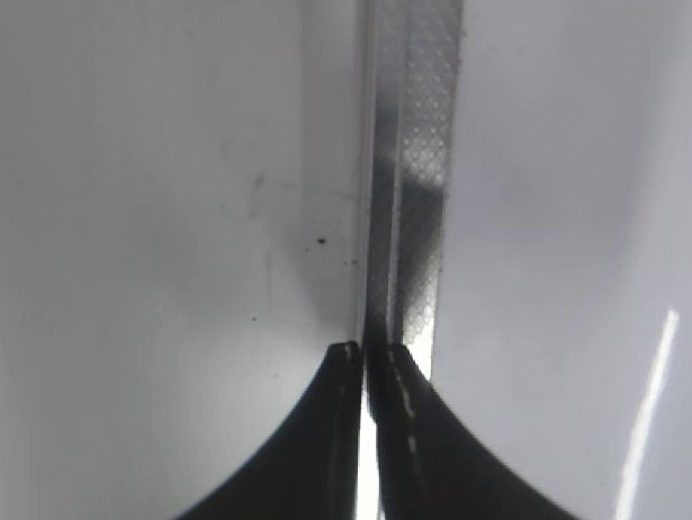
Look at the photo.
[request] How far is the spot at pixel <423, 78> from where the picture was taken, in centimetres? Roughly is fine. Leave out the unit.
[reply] 10
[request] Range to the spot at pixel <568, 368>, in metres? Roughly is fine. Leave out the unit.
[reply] 0.13
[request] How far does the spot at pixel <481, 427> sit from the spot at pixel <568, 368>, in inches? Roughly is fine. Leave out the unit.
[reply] 1
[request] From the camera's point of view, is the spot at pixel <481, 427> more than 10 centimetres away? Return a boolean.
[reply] true
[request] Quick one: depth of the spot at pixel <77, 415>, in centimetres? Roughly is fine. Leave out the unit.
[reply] 13
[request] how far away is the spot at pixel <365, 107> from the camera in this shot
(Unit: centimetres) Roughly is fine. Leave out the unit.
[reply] 11
